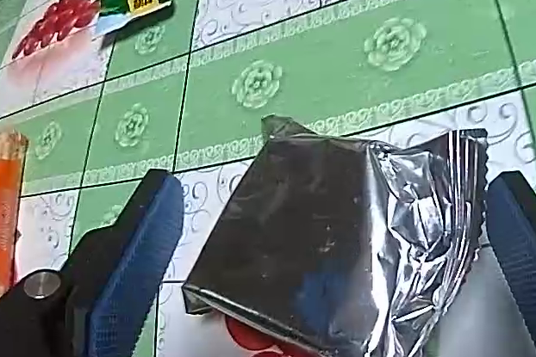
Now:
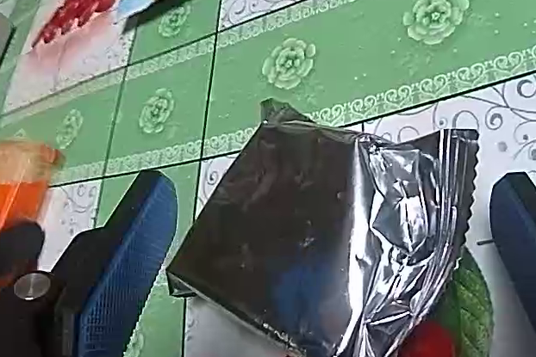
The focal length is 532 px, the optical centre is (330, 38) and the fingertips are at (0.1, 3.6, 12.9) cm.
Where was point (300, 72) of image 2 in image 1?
[267, 93]
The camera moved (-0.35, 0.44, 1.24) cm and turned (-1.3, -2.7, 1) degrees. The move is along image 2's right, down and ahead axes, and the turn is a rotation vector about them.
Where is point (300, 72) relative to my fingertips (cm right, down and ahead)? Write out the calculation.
In image 1: (267, 93)
Lens distortion: small
Without the rotation = (267, 93) rotated by (1.3, 2.7, -1) degrees = (293, 81)
Shift in y = 81 - 72 = 9 px, too small to triangulate
Depth ≈ 19.3 cm
Right of the camera = (x - centre x) × depth / focal length = (300 - 330) × 19.3 / 532 = -1.1 cm
Down from the camera = (y - centre y) × depth / focal length = (72 - 38) × 19.3 / 532 = 1.2 cm
From the fingertips = (right, down, depth) - fingertips = (-1.1, 1.2, 19.3) - (0.1, 3.6, 12.9) = (-1.2, -2.4, 6.4) cm
Would closing now pinch that exact spot? no
